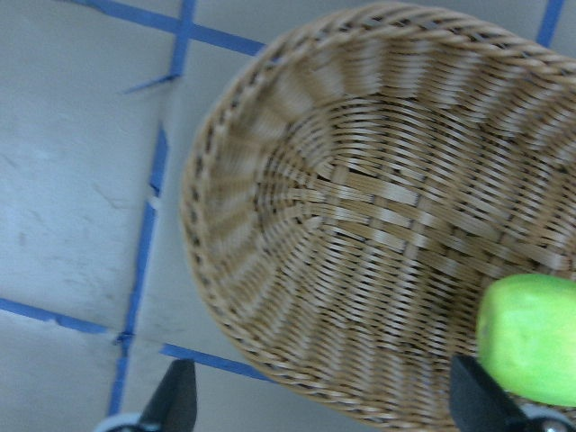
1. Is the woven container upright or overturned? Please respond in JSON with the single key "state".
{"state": "upright"}
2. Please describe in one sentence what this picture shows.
The picture shows a woven wicker container holding a rounded green object, resting on a pale surface marked with blue lines, with dark gripper fingers visible at the bottom edge.
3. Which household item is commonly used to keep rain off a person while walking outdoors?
An umbrella
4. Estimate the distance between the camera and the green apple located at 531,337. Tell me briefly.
Somewhere near 24.7 cm.
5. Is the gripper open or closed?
The gripper is open.
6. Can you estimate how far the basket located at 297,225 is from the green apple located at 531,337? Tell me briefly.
16.2 cm or so.
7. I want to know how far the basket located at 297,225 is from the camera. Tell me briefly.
Depth: 30.0 cm.
